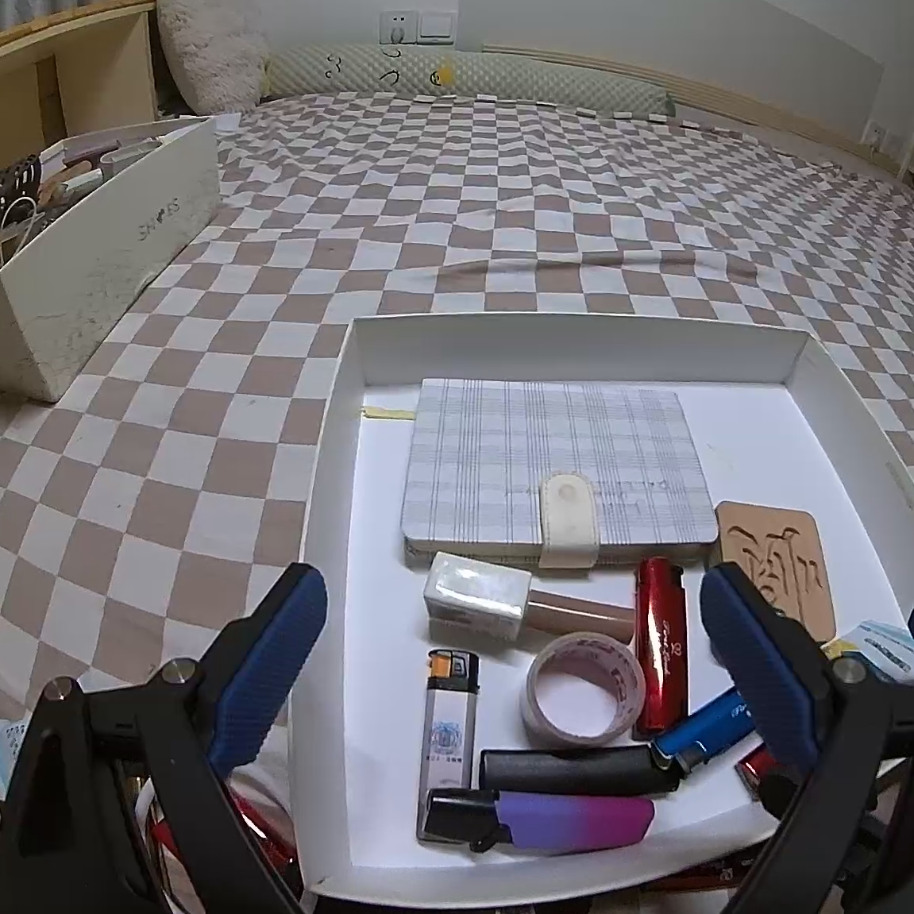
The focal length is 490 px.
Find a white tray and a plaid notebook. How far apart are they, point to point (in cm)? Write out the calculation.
White tray: pixel (784, 431), depth ≈ 29.9 cm
Plaid notebook: pixel (484, 438), depth ≈ 24.3 cm
Offset across the image ≈ 20.2 cm
Depth offset = 29.9 − 24.3 = 5.6 cm
Total distance = √(offset across the image² + depth offset²) = √(20.2² + 5.6²) = 21.0 cm
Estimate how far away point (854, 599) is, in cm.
21.4
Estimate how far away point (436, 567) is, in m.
0.183
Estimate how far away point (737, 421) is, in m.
0.300
